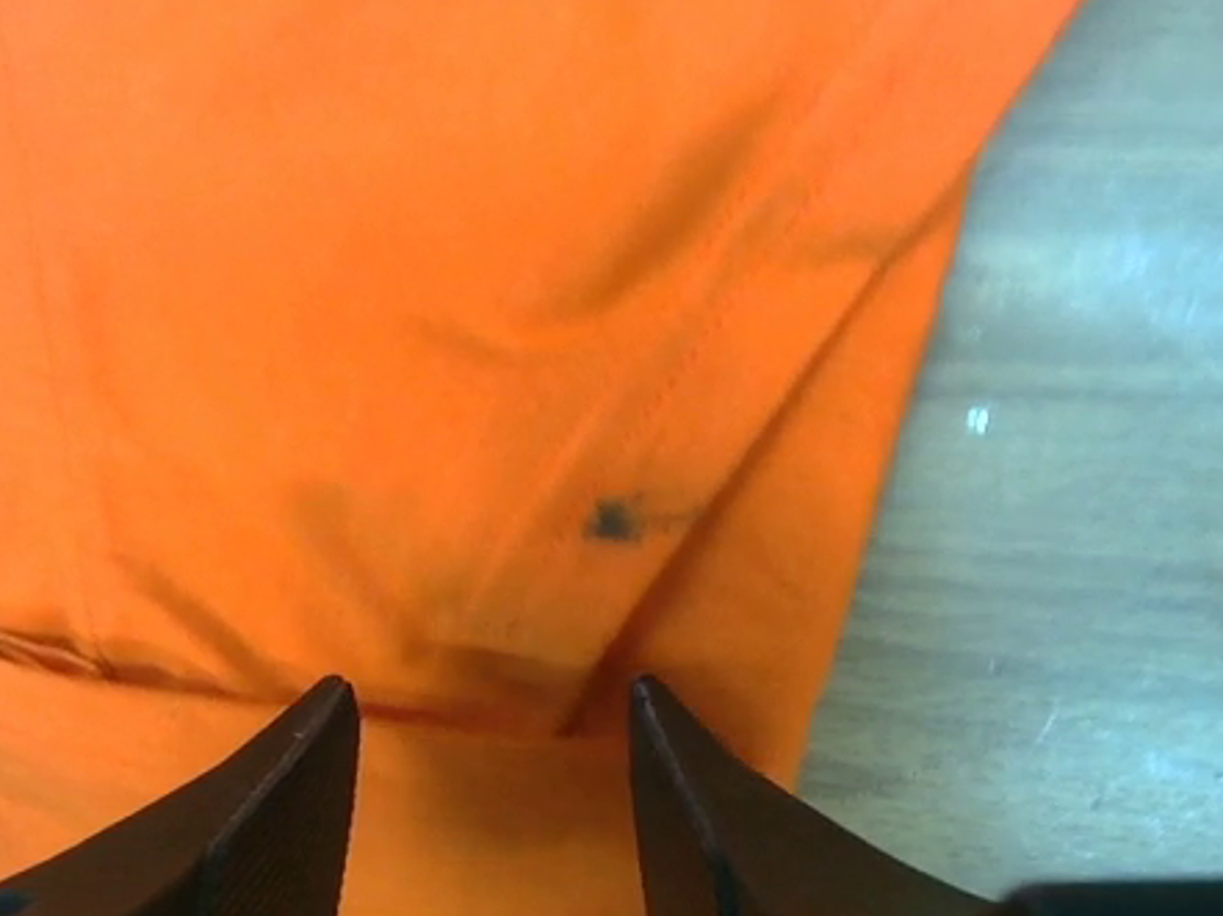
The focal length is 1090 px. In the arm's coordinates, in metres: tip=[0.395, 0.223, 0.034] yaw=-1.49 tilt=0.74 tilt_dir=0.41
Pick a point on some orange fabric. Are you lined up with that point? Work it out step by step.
Orange fabric: at (211, 300)
Spot straight below the gripper: (508, 679)
Error right in the image ≈ -0.049 m
Error up in the image ≈ 0.055 m
Image right, in the arm's axes = (cos(yaw), sin(yaw)) = (cos(-1.49), sin(-1.49)) = (0.081, -0.997)
Image up, in the arm's axes = (-sin(yaw), cos(yaw)) = (0.997, 0.081)
Move = error right × image right + error up × image up = -0.049 × (0.081, -0.997) + 0.055 × (0.997, 0.081) = (0.051, 0.053) m
Target = tip + move = (0.395, 0.223) + (0.051, 0.053) = (0.446, 0.276) m
Distance to move = √(0.051² + 0.053²) = 0.074 m
Lined up (within 0.02 m)? 0.074 ≥ 0.02, so no
